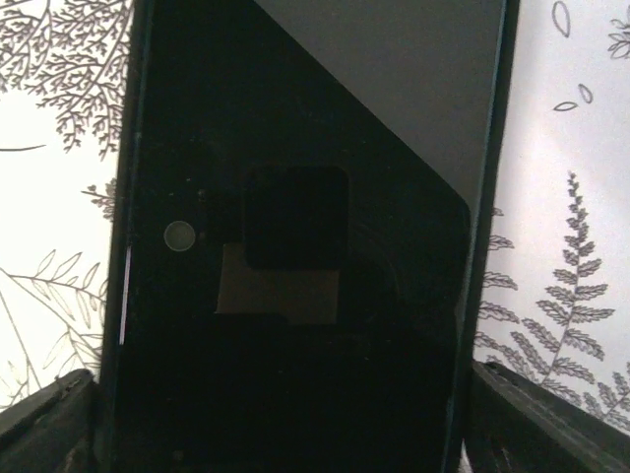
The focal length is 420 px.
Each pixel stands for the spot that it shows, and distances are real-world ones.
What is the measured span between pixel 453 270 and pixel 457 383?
0.026m

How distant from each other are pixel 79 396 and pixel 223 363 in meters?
0.030

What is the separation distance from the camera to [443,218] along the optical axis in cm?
9.9

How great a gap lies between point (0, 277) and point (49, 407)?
0.038m

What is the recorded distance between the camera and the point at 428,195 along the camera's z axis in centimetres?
9.8

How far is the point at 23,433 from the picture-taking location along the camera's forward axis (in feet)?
0.202

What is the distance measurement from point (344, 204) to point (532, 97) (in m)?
0.050

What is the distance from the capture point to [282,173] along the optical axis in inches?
3.69

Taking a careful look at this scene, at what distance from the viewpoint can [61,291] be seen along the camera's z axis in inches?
3.58

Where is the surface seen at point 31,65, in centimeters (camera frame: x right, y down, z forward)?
(-6.2, -3.8, 8.8)

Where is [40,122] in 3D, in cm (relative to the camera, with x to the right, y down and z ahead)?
(-6.1, -2.5, 8.9)

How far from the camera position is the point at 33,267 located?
9.0cm

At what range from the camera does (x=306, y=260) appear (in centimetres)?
9.5

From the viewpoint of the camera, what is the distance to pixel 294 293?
9.5 centimetres
